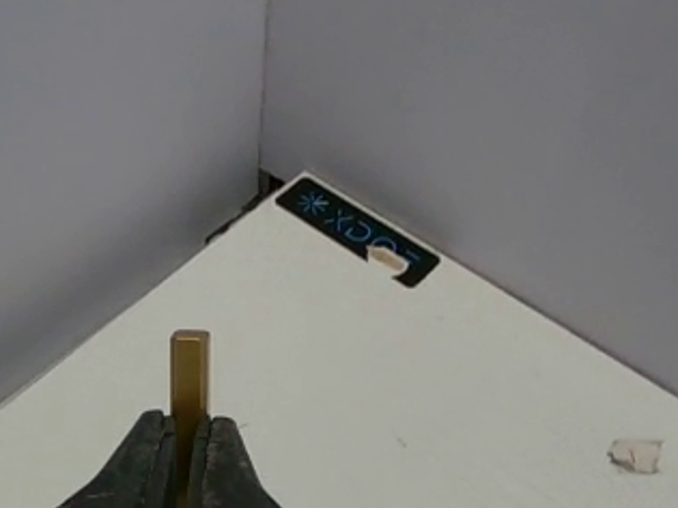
Guess how far the spot at <401, 173> is from the lens.
[A] 26cm
[B] 37cm
[C] 54cm
[D] 18cm

[C] 54cm

How far is the spot at <239, 181> from me, looking through this camera?
[A] 61cm
[B] 8cm
[C] 16cm
[D] 31cm

[A] 61cm

So is the spot at <252, 259> further from the camera than 100cm, would you say?
[A] Yes
[B] No

[B] No

How far are the spot at <1, 224> and the spot at <627, 72> from each other?
[A] 31cm
[B] 21cm

[A] 31cm

What is the distance between the camera and the spot at <1, 224>?
[A] 167cm
[B] 42cm
[C] 84cm

[B] 42cm

